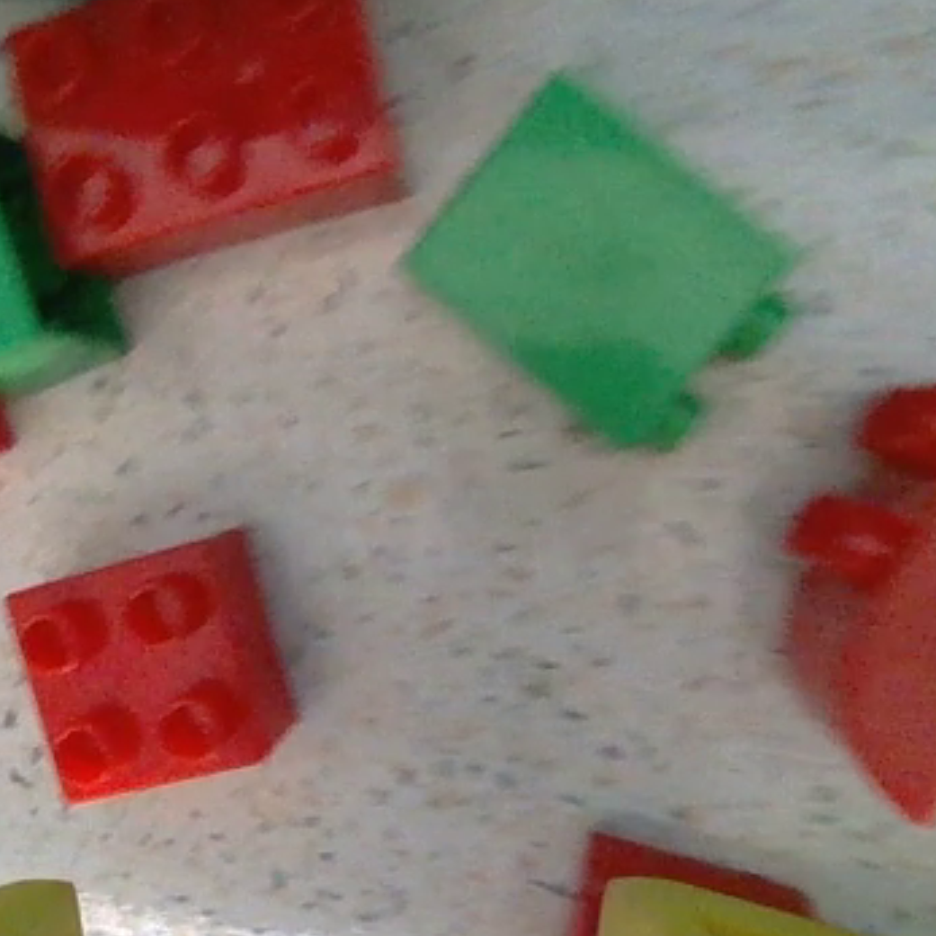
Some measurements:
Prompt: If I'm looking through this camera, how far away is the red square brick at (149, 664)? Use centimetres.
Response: 14.5 cm

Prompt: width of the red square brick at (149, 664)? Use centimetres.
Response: 3.5 cm

